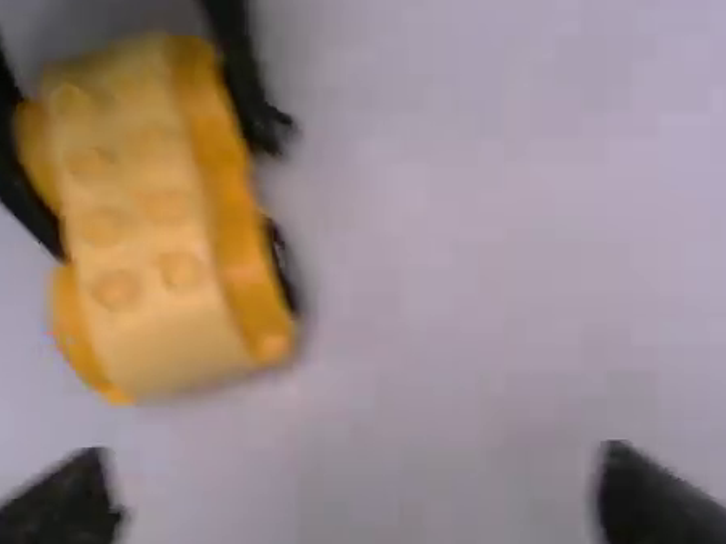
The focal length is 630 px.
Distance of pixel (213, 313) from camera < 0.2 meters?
Yes
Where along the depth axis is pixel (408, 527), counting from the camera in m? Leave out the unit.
0.170
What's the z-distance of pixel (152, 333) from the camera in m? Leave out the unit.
0.144
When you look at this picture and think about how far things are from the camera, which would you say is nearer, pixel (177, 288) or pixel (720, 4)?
pixel (177, 288)
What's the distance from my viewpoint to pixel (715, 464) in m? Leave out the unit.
0.169
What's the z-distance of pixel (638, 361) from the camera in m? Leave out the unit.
0.174
